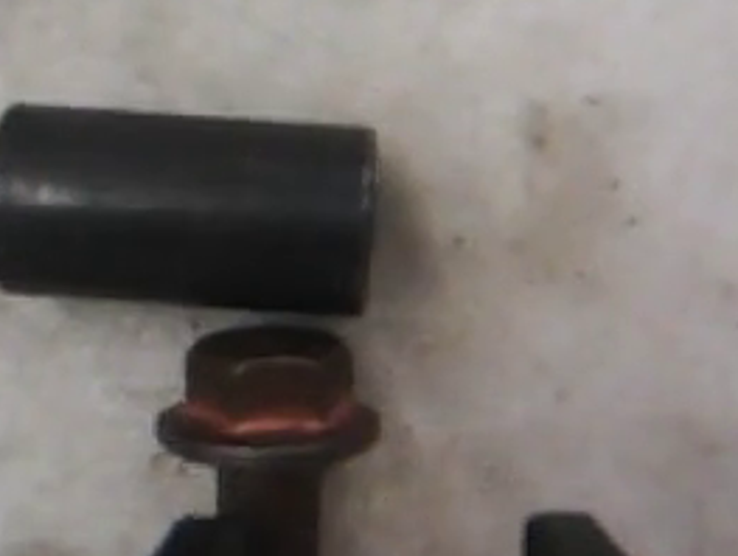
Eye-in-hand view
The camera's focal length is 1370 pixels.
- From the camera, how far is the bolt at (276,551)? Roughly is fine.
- 125 millimetres
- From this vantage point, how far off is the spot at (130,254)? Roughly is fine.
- 120 millimetres
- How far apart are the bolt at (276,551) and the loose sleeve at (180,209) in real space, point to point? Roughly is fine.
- 32 millimetres
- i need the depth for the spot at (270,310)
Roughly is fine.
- 124 millimetres
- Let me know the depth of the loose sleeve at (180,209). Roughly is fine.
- 119 millimetres
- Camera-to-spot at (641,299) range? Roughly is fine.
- 134 millimetres
